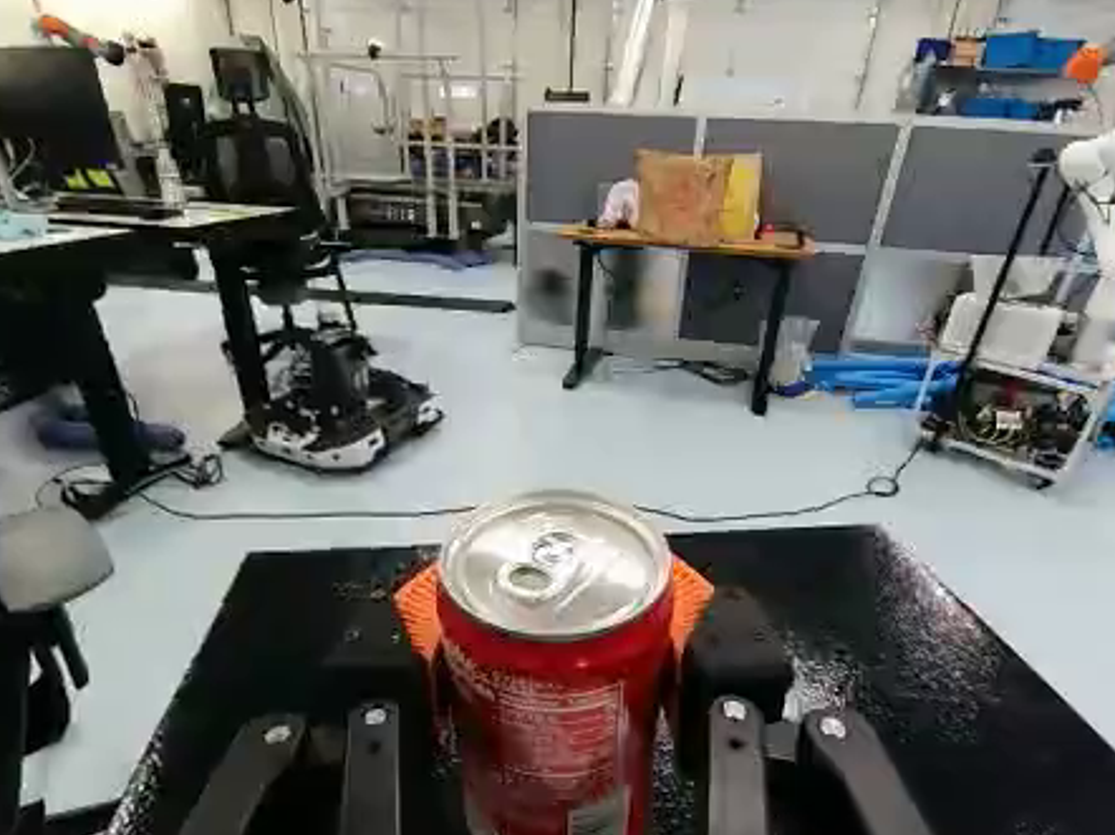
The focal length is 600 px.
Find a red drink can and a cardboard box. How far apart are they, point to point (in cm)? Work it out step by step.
Red drink can: pixel (548, 720), depth ≈ 13.6 cm
Cardboard box: pixel (682, 200), depth ≈ 226.0 cm
Offset across the image ≈ 117.1 cm
Depth offset = 226.0 - 13.6 = 212.4 cm
Distance = √(offset across the image² + depth offset²) = √(117.1² + 212.4²) = 242.5 cm
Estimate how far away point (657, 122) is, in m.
2.64
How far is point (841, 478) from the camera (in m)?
2.24
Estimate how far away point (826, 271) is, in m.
2.90
